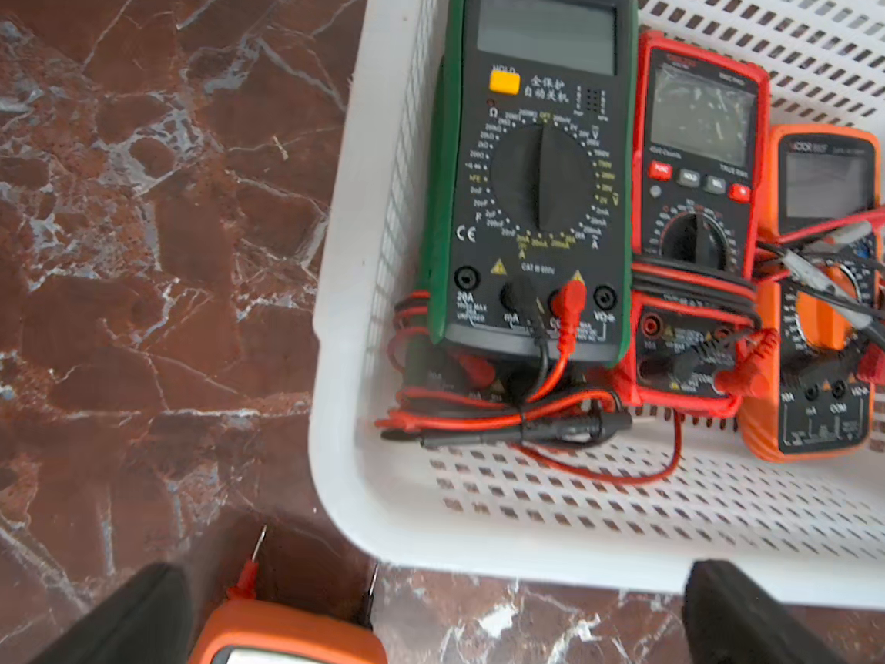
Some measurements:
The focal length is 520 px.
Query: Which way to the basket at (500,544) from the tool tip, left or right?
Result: Right
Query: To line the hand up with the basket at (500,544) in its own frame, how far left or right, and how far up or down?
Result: 2.1 cm to the right, 5.9 cm down
